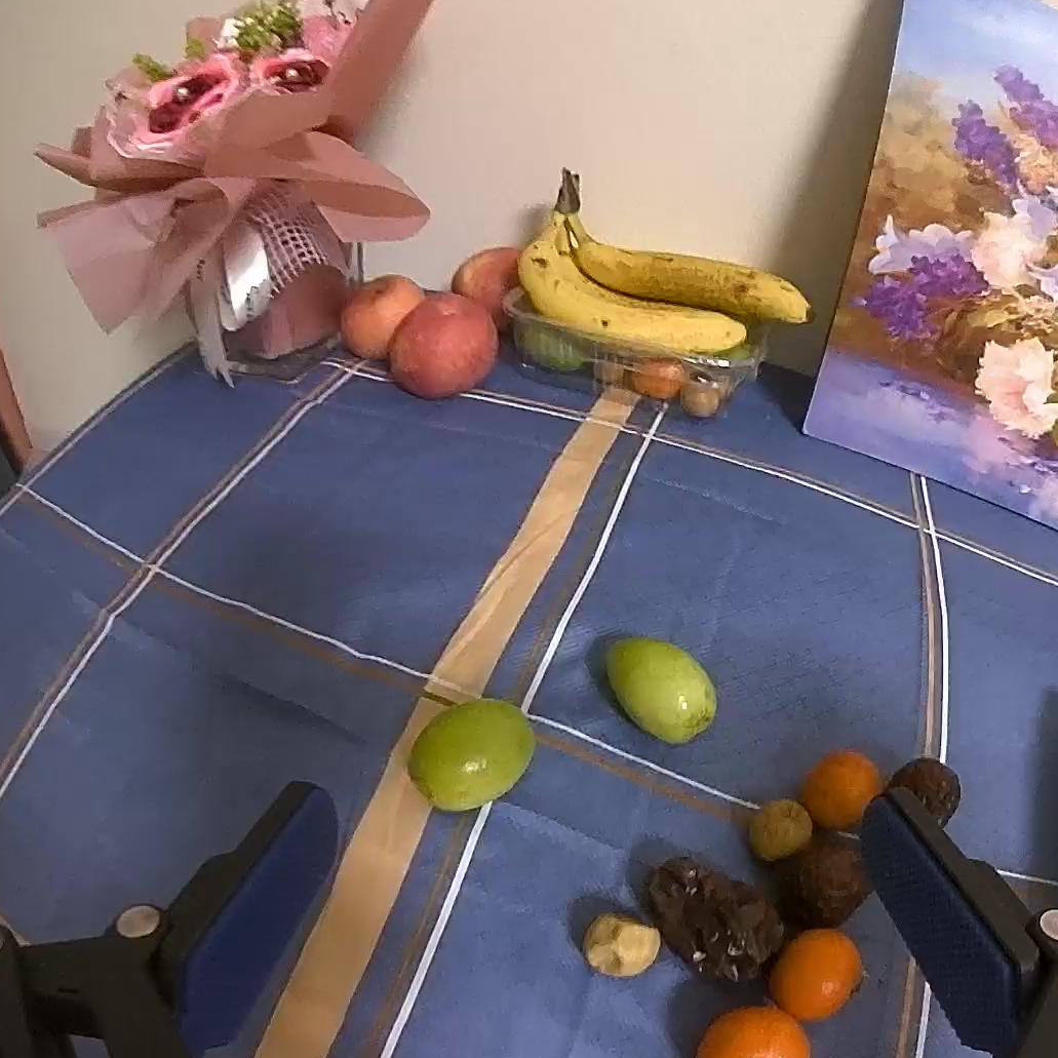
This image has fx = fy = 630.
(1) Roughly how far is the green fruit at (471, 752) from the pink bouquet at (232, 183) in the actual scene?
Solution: 314 millimeters
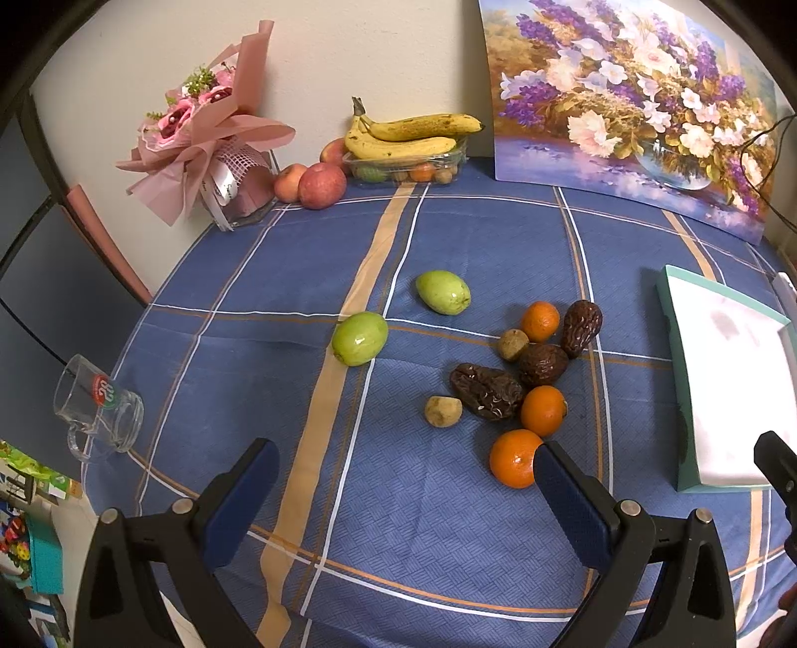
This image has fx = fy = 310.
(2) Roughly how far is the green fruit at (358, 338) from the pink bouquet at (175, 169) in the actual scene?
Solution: 392 millimeters
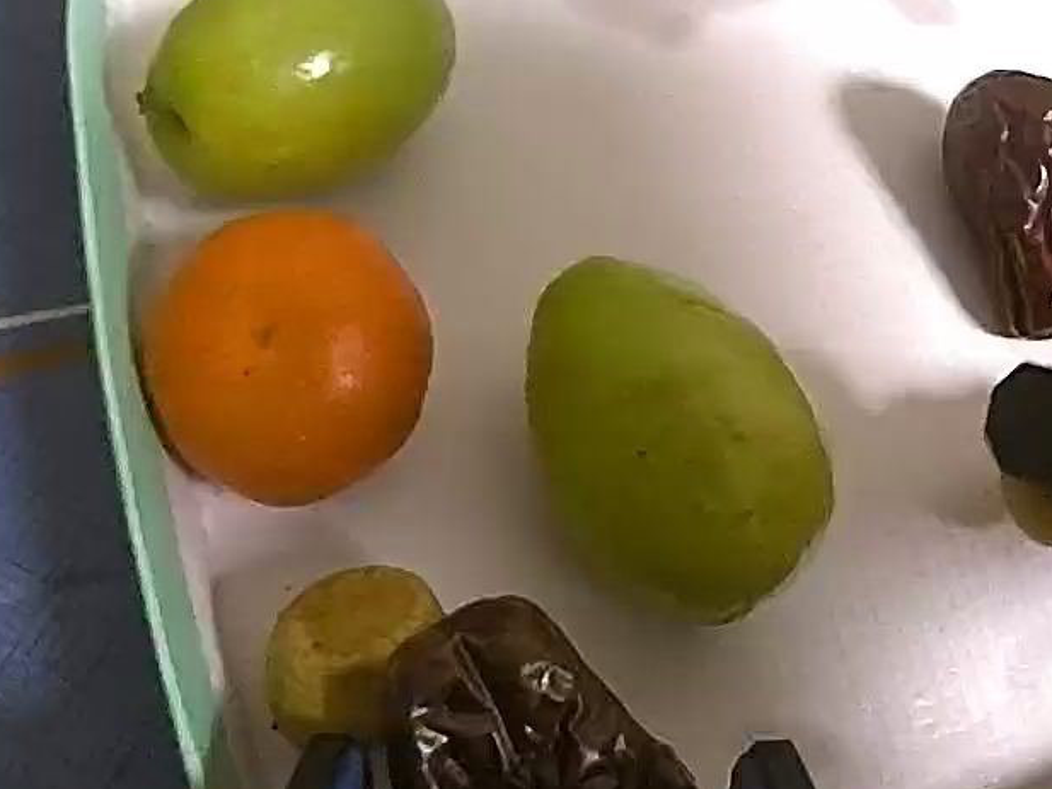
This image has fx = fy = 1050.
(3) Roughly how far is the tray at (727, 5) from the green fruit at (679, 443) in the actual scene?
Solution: 125 millimeters
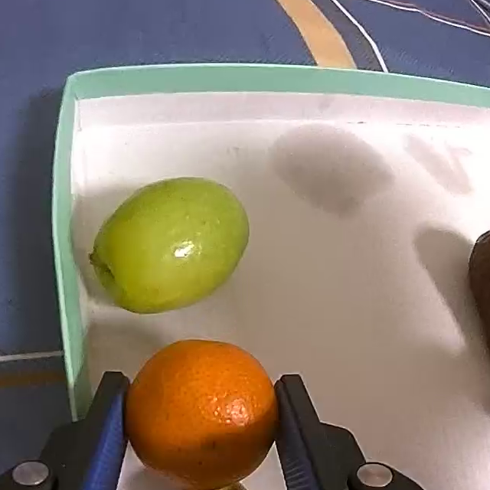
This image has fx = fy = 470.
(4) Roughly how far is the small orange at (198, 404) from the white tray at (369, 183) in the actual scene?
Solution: 143 millimeters
